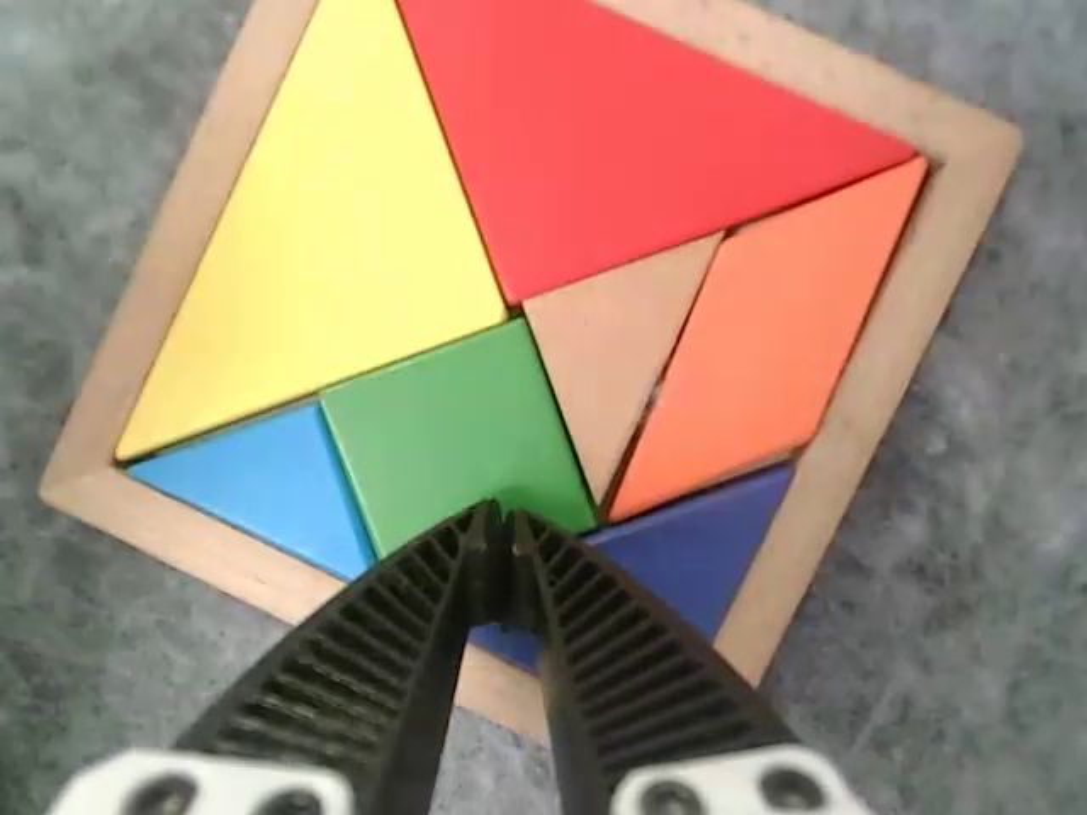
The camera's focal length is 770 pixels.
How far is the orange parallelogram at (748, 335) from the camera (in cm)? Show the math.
Actual span: about 2.5 cm
Opposite edges: (691, 310), (839, 376)
Span in the image = sqrt((839 - 691)^2 + (376 - 310)^2) = 162 px
Depth = focal length * actual span / span in the image = 770 * 2.5 / 162 = 11.9 cm
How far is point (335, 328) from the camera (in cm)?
12.8
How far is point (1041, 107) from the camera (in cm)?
12.8
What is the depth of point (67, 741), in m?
0.141
